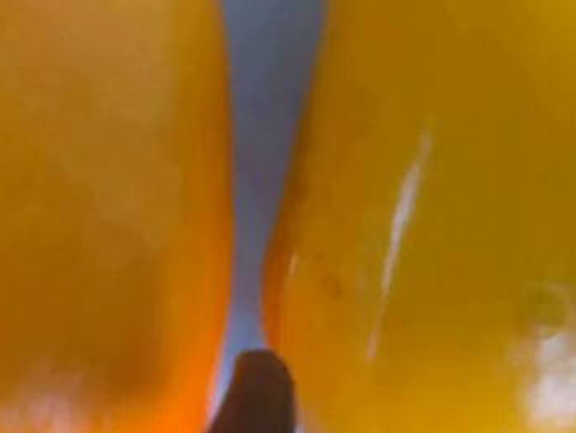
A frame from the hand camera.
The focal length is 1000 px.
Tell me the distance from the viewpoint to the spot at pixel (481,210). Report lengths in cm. About 13.1 centimeters.
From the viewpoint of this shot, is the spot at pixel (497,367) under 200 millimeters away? Yep.
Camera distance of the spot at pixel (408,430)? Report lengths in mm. About 139 millimeters.
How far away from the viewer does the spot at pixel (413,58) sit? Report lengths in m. About 0.130 meters.
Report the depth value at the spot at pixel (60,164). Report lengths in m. About 0.128 meters.
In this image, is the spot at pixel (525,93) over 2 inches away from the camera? Yep.
